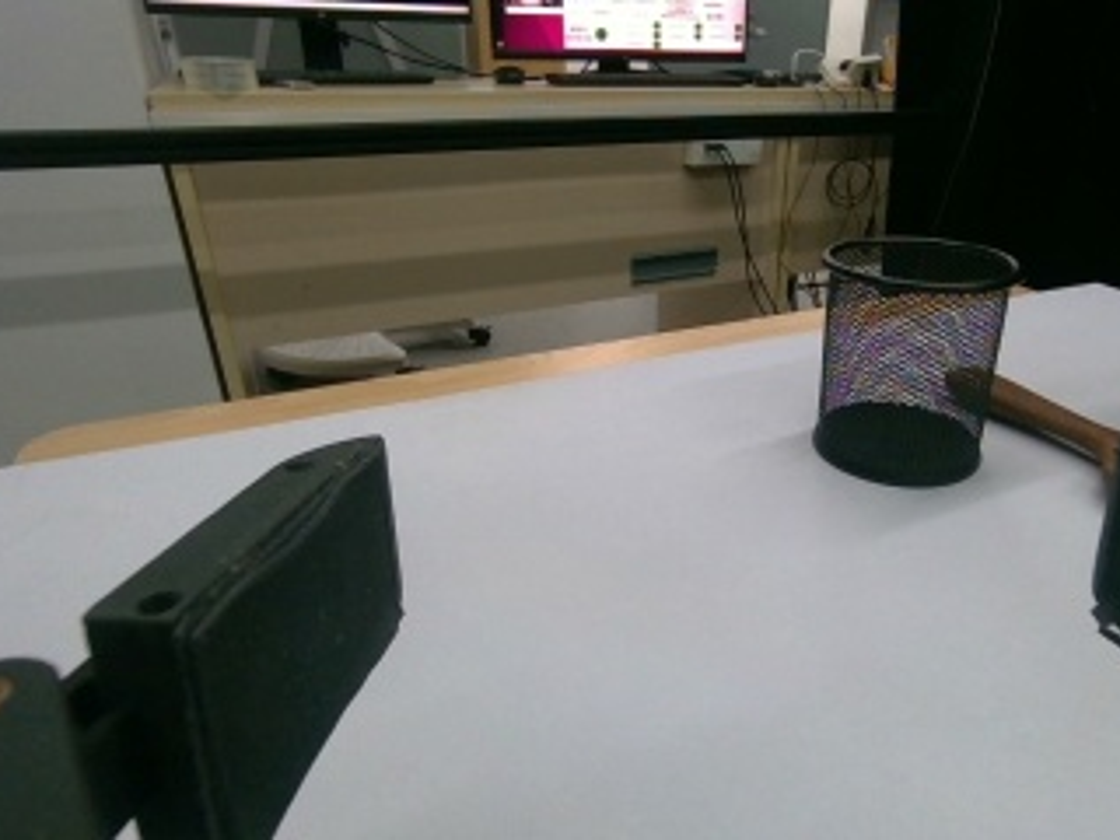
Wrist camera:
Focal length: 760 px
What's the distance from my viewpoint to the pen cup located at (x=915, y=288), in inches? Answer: 12.3 inches
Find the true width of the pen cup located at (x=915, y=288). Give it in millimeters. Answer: 73 millimeters
